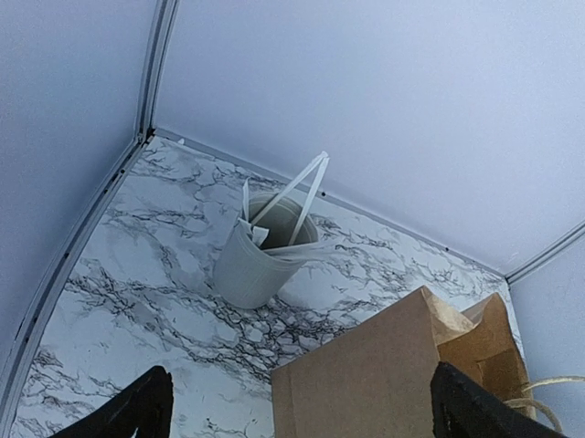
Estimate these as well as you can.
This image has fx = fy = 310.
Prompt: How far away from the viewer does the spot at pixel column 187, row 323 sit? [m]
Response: 0.406 m from the camera.

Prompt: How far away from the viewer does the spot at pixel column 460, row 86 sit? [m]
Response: 0.483 m from the camera.

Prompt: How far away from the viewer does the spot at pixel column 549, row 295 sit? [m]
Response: 0.742 m from the camera.

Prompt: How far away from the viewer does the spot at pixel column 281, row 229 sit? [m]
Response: 0.441 m from the camera.

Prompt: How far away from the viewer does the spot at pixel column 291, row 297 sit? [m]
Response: 0.507 m from the camera.

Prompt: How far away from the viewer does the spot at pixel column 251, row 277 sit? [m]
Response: 0.388 m from the camera.

